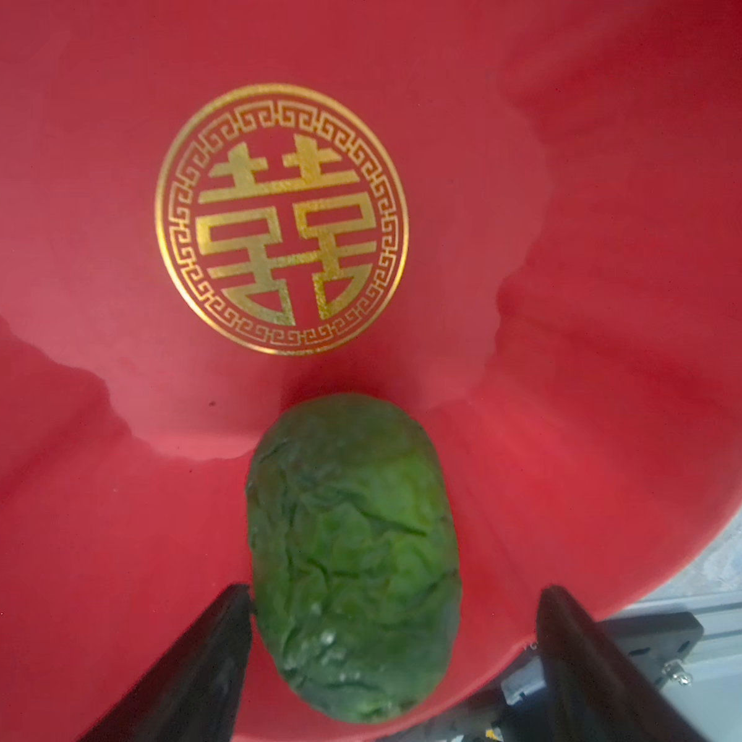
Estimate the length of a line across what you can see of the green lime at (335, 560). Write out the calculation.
Real size ≈ 4.7 cm
Edges: (253, 569), (458, 549)
Apparent size = √((458 − 253)² + (569 − 549)²) = 206 px
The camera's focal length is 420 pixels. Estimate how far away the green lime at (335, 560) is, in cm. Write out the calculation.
Distance = focal length × real size / apparent size = 420 × 4.7 / 206 = 9.6 cm
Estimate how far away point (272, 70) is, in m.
0.090
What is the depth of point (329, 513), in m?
0.089
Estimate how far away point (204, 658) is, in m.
0.077
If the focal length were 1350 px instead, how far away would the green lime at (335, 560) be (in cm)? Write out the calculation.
Distance = focal length × real size / apparent size = 1350 × 4.7 / 206 = 30.8 cm
